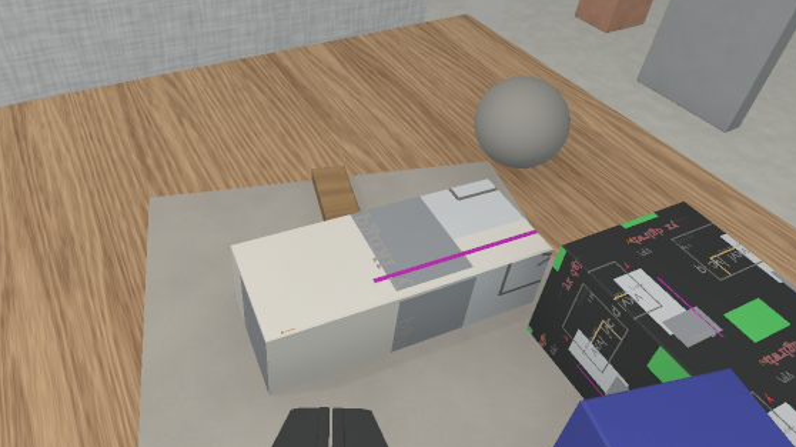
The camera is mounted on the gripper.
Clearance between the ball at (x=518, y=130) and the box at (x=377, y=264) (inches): 1.9
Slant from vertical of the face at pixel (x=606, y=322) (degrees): 0
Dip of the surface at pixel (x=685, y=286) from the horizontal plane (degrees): 0
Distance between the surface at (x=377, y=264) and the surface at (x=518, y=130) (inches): 5.3
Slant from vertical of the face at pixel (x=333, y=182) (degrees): 90
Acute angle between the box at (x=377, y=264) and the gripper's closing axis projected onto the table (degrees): 23
